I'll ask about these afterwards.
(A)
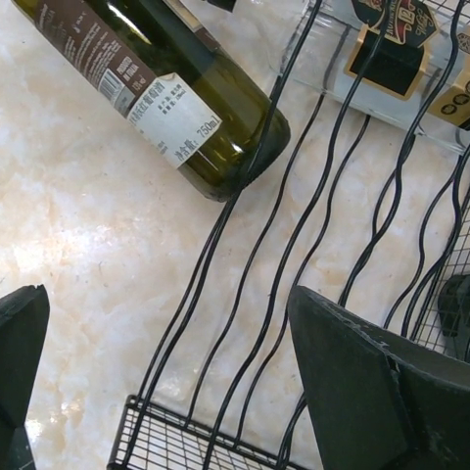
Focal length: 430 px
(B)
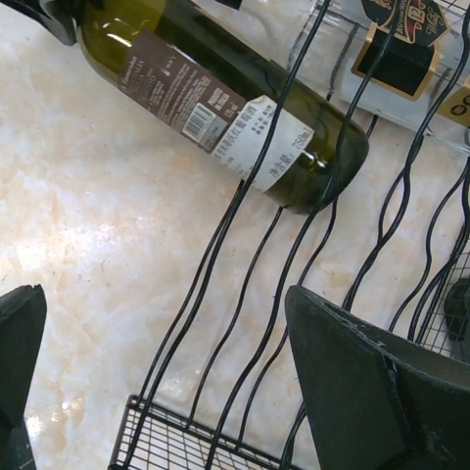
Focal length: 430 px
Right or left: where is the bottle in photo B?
Left
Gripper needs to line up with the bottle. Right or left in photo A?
Left
